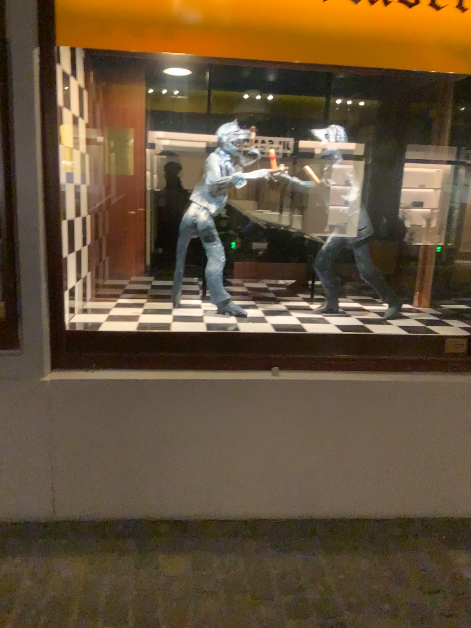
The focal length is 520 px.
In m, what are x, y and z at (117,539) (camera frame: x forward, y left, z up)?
(2.09, 0.47, -0.93)

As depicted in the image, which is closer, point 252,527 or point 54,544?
point 54,544

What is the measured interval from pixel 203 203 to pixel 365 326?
93cm

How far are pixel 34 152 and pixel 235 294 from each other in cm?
167

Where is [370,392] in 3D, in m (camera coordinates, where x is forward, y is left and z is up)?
(2.23, -0.58, -0.37)

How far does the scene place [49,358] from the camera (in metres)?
2.11

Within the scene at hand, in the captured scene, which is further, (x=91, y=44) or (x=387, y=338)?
(x=387, y=338)

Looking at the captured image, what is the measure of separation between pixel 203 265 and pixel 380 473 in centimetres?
126

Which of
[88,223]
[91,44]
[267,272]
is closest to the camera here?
[91,44]

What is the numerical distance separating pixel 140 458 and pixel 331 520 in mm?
890

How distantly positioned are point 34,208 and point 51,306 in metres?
0.39

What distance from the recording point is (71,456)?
215 centimetres

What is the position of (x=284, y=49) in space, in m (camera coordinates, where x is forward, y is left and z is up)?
(2.00, -0.19, 0.99)

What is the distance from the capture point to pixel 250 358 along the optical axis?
228cm

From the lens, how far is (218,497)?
7.46 ft

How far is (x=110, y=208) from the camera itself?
299 cm

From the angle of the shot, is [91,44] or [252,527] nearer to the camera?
[91,44]

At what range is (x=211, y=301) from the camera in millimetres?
2555

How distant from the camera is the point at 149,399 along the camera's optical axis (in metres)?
2.14

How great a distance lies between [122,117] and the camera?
9.43 feet

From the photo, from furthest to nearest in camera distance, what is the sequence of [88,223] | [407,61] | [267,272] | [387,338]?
[267,272]
[88,223]
[387,338]
[407,61]

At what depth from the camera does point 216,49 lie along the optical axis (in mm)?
1981

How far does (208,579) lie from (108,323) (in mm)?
1079
